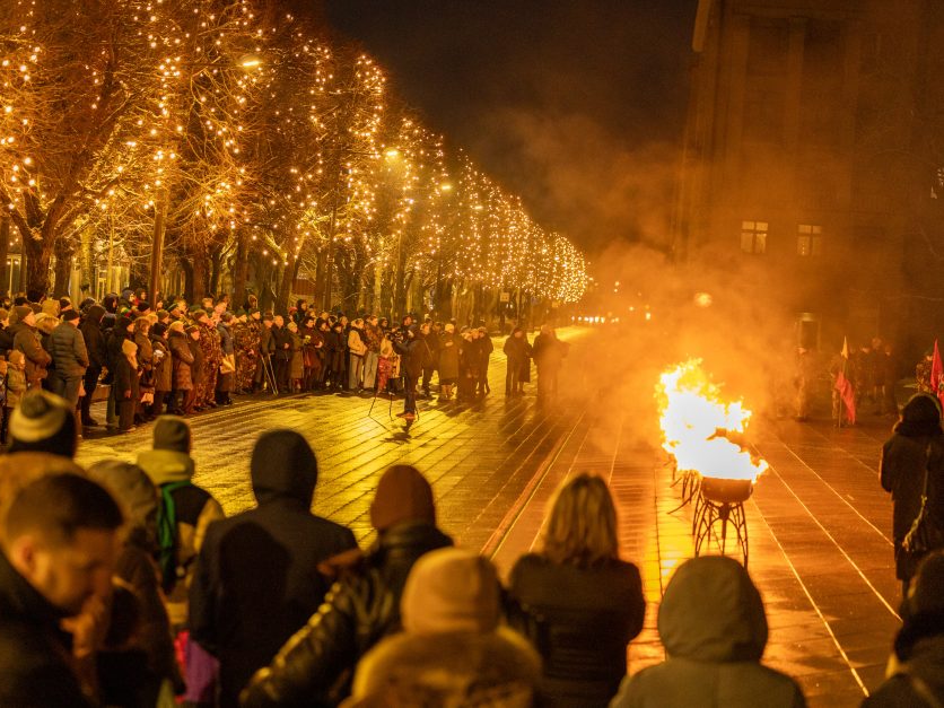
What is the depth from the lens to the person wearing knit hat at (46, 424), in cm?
495.7
